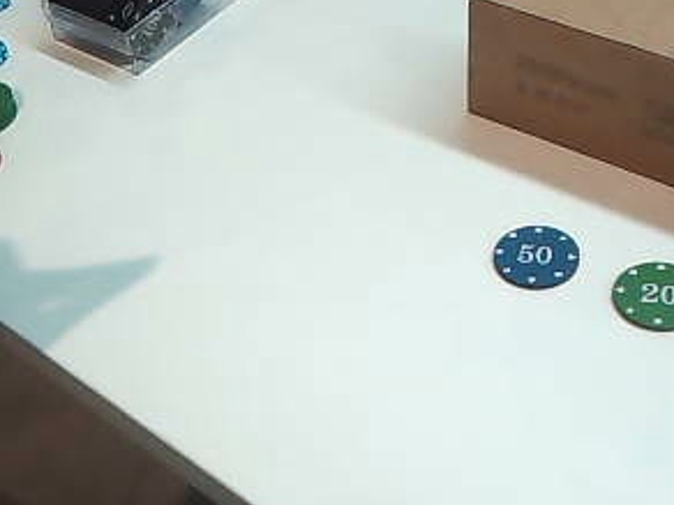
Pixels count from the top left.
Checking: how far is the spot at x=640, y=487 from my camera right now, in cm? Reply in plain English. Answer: The camera sees the spot at x=640, y=487 at a depth of 39.3 cm.
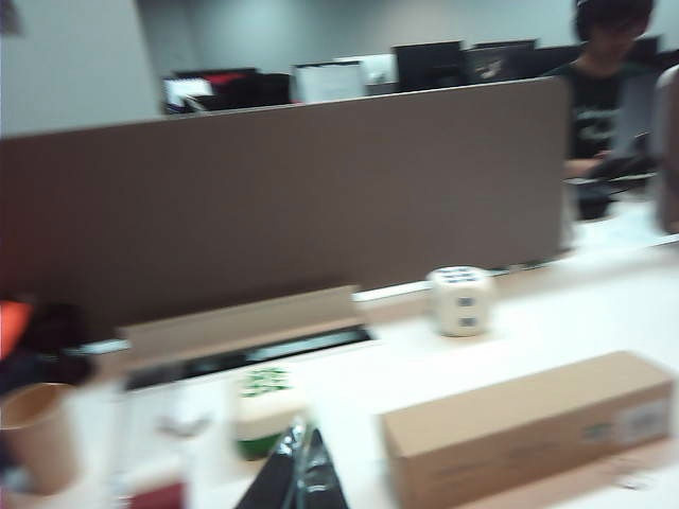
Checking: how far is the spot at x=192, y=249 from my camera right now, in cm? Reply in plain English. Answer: The camera sees the spot at x=192, y=249 at a depth of 74.2 cm.
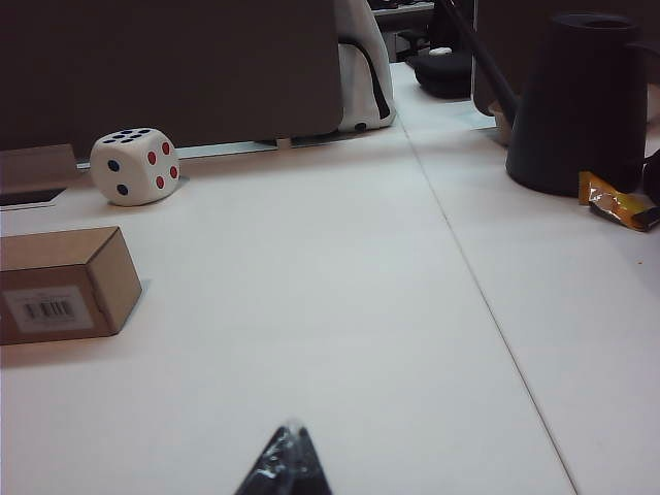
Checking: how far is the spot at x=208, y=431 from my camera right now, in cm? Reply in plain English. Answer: The camera sees the spot at x=208, y=431 at a depth of 28.5 cm.
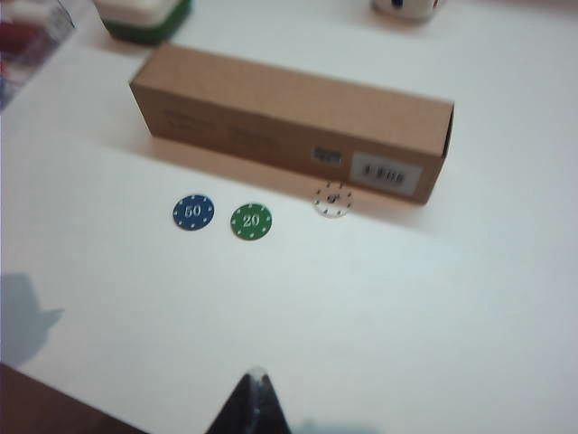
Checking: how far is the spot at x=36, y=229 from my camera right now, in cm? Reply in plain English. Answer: The camera sees the spot at x=36, y=229 at a depth of 38.4 cm.
